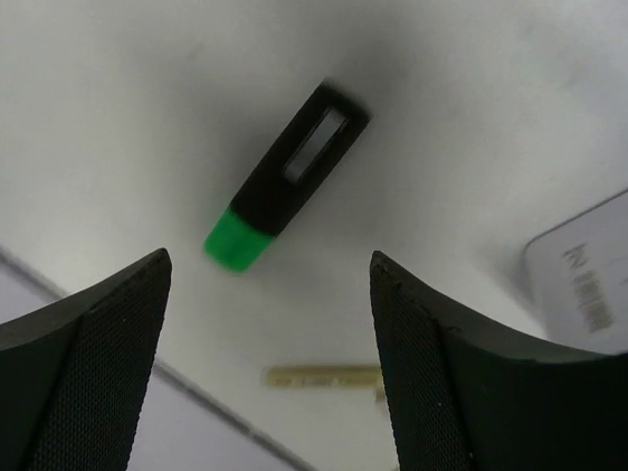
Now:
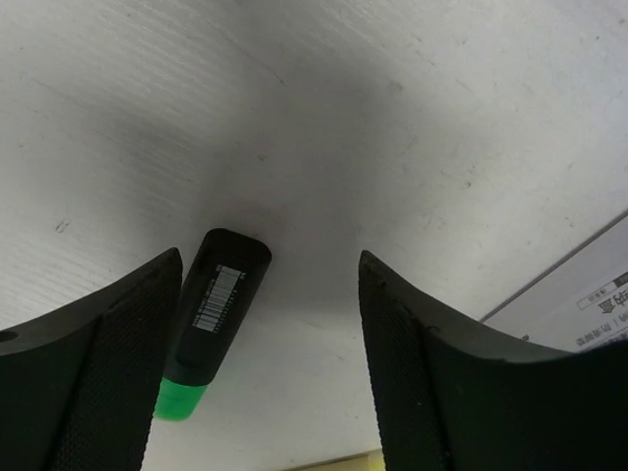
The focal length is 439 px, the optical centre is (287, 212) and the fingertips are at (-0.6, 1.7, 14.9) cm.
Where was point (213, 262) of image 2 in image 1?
[321, 107]
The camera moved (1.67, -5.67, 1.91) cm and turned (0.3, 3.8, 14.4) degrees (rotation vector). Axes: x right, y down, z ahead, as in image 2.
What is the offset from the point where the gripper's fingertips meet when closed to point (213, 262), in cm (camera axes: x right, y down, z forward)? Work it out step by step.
Same point in image 1: (321, 107)
Lens distortion: small
Without the rotation = (321, 107) rotated by (-0.3, -3.8, -14.4) degrees = (265, 108)
Shift in y = 108 − 262 = -154 px
Pixels from centre = 108 − 212 = -104 px
Depth = (focal length × move down − pixels from centre × move ahead) ÷ shift = (439 × (-5.67) − (-104) × 1.91) ÷ (-154) = (-2489.13 − (-198.64)) ÷ (-154) = -2290.49 ÷ (-154) = 14.9 cm
Right of the camera = (x − centre x) × depth ÷ focal length = (213 − 287) × 14.9 ÷ 439 = -2.5 cm
Down from the camera = (y − centre y) × depth ÷ focal length = (262 − 212) × 14.9 ÷ 439 = 1.7 cm
From the fingertips = (right, down, depth) − fingertips = (-2.5, 1.7, 14.9) − (-0.6, 1.7, 14.9) = (-1.9, 0.0, 0.0) cm
Would the fingertips close on that exact spot? yes
